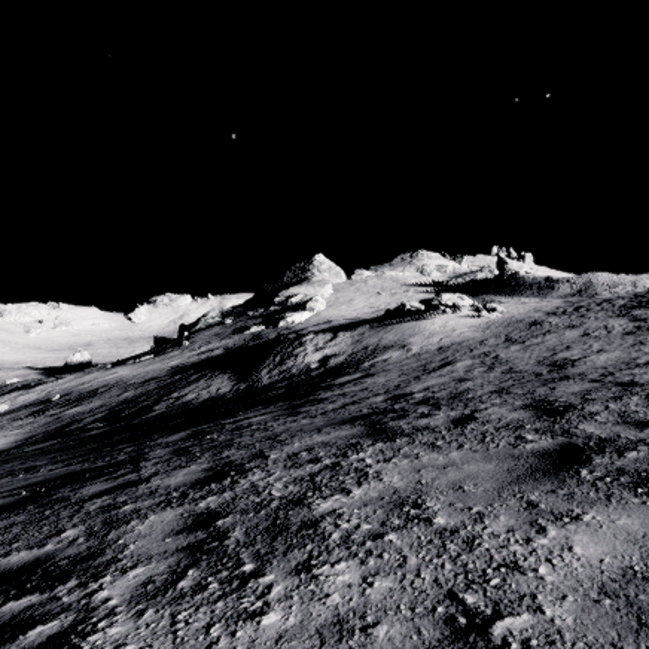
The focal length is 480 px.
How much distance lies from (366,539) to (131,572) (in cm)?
129

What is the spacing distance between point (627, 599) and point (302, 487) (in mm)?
2474

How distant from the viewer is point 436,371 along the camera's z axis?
14.3 m

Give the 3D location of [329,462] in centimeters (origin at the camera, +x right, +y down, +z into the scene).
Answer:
(4, 135, 478)

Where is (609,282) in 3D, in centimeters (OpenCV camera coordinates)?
(2975, -449, 5060)

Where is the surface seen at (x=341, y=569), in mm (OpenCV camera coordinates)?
(78, 1181, 2383)

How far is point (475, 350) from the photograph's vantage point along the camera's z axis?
1740 cm

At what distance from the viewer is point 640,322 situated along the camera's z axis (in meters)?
17.7

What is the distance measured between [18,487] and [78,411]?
2216 centimetres

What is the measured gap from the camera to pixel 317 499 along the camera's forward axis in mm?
3581

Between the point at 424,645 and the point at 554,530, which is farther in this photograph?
the point at 554,530

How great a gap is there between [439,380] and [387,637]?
1045cm

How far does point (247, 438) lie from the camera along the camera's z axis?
7338 millimetres

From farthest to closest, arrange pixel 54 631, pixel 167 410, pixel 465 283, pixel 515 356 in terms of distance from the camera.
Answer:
pixel 465 283 > pixel 167 410 > pixel 515 356 > pixel 54 631

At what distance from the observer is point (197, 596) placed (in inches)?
89.5

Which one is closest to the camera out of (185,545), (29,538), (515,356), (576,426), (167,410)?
(185,545)

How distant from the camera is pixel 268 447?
20.0ft

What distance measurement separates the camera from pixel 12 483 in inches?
256

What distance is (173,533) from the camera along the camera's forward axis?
320 cm

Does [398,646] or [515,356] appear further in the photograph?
[515,356]

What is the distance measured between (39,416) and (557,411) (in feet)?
93.4

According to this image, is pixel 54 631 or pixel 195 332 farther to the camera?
pixel 195 332

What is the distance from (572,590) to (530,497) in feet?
3.68
